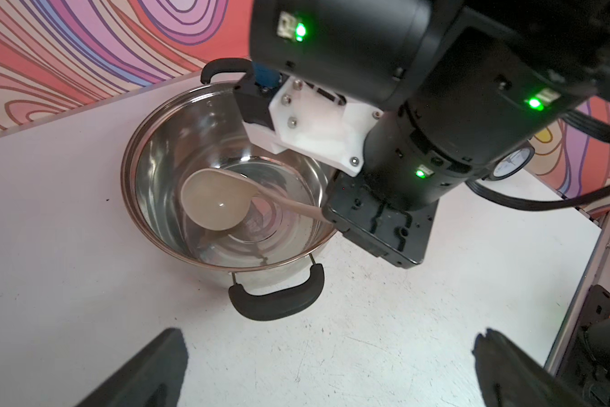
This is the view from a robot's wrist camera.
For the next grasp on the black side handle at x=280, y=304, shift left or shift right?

Left

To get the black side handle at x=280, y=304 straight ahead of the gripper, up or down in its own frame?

Down

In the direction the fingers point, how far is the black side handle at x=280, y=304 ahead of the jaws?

~12.0 cm

